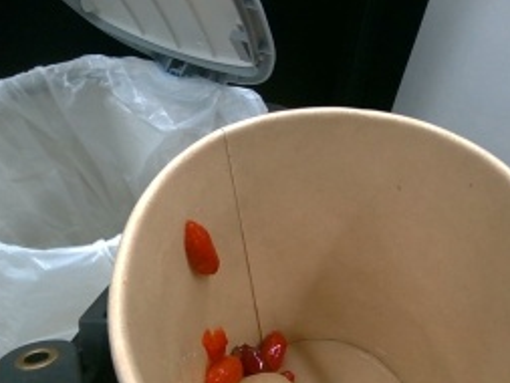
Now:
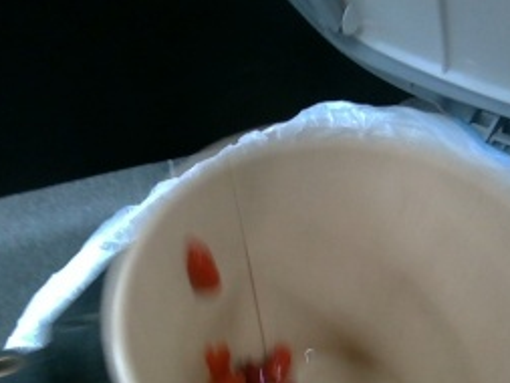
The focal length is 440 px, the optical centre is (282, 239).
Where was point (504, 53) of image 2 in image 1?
[157, 21]
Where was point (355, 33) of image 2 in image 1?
[94, 12]
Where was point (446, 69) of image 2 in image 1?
[143, 33]
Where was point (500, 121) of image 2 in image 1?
[175, 61]
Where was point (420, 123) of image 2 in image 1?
[140, 65]
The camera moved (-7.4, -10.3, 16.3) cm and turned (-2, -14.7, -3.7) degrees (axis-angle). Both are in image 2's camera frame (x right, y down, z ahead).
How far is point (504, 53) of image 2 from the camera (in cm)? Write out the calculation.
Match in image 1: (157, 21)
Lens distortion: small
With the camera's turn undone = (157, 21) rotated by (2, 14.7, 3.7) degrees = (286, 6)
Shift in x = 286 − 504 = -218 px
Pixels from centre = 286 − 282 = 4 px
Depth = (focal length × move right − pixels from centre × move ahead) / shift = (440 × (-7.4) − 4 × 16.3) / (-218) = (-3256 − 65.2) / (-218) = -3321.2 / (-218) = 15.2 cm
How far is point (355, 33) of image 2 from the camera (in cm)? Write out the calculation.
Match in image 1: (94, 12)
Lens distortion: small
With the camera's turn undone = (94, 12) rotated by (2, 14.7, 3.7) degrees = (229, 1)
Shift in x = 229 − 355 = -126 px
Pixels from centre = 229 − 282 = -53 px
Depth = (focal length × move right − pixels from centre × move ahead) / shift = (440 × (-7.4) − (-53) × 16.3) / (-126) = (-3256 − (-863.9)) / (-126) = -2392.1 / (-126) = 19.0 cm
